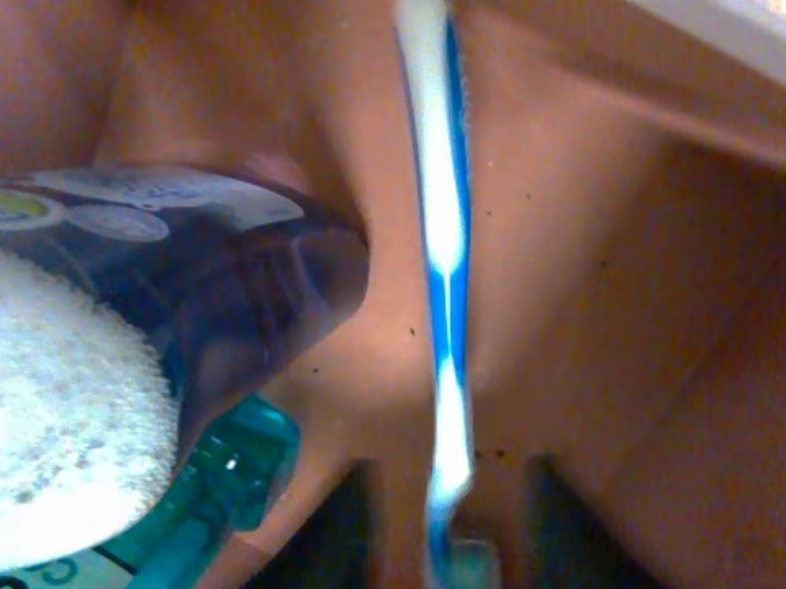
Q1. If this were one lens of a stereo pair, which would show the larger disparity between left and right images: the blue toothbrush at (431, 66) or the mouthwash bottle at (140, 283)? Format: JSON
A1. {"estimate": "the mouthwash bottle"}

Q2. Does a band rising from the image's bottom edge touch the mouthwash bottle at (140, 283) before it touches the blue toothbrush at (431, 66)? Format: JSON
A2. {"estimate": "yes"}

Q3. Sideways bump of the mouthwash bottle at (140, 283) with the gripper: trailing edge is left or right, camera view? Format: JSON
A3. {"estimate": "right"}

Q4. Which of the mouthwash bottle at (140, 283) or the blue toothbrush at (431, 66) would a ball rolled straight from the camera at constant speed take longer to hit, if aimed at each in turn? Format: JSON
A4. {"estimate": "the blue toothbrush"}

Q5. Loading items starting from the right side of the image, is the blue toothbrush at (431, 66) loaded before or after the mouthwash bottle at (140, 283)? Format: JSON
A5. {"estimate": "before"}

